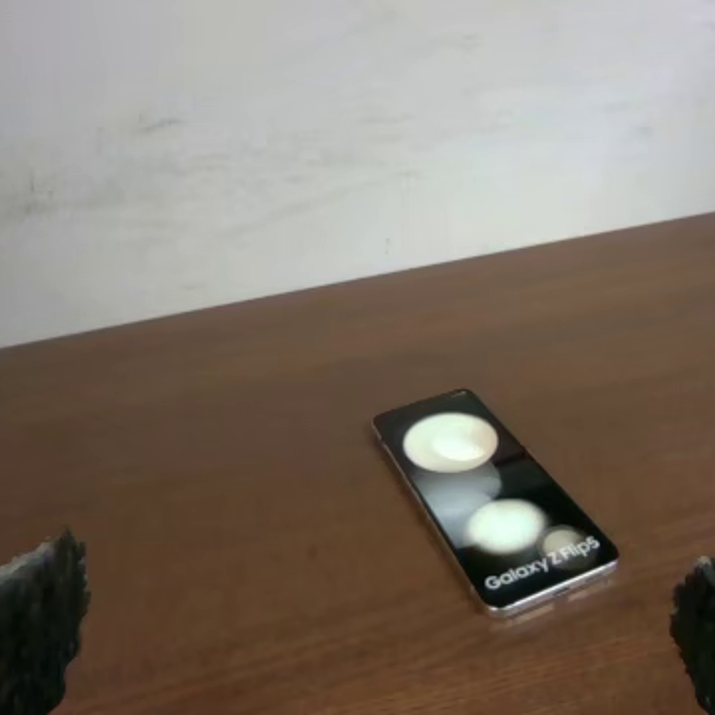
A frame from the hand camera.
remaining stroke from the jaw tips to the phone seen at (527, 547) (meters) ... 0.169
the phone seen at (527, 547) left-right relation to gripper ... right
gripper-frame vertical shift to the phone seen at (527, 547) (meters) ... down 0.146
